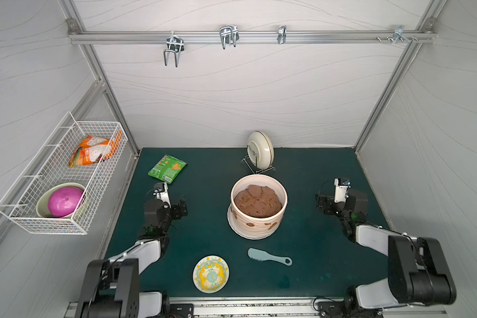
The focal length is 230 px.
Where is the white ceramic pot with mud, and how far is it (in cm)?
(258, 206), 89.0 cm
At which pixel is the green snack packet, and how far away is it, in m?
(167, 169), 1.115 m
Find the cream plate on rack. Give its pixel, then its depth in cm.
(260, 152), 101.2 cm
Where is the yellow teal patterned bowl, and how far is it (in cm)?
(210, 272), 83.1 cm
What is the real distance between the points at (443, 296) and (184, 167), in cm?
99.1
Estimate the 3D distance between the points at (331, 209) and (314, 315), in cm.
35.7
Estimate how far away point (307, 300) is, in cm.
79.5
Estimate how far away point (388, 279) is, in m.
0.516
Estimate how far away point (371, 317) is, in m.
0.685
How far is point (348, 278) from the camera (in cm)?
83.0
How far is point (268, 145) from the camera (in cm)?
99.7
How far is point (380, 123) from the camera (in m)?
1.096
